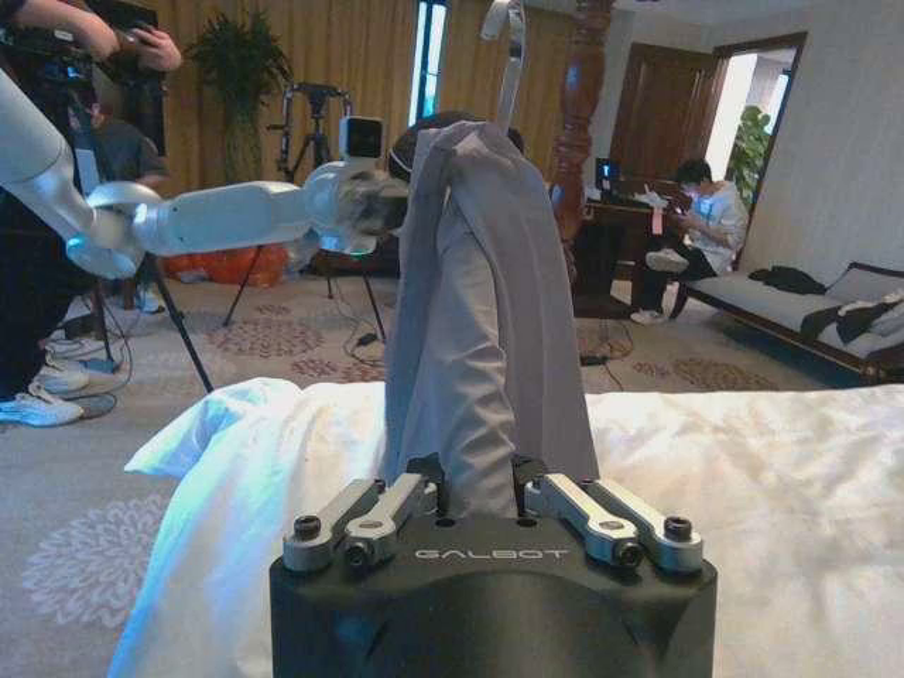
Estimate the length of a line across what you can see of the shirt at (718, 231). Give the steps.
Real size ≈ 57.8 cm
Edge pixels: (716, 271), (721, 187)
Size in the image = √((721 - 716)² + (271 - 187)²) = 84 px
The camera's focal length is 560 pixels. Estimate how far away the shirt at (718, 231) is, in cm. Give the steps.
Distance = focal length · real size / size in the image = 560 · 57.8 / 84 = 385.3 cm
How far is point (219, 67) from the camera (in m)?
4.041
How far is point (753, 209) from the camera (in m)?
4.351
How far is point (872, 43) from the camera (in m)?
3.476
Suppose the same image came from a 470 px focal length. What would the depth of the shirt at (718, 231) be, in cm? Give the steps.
Distance = focal length · real size / size in the image = 470 · 57.8 / 84 = 323.4 cm
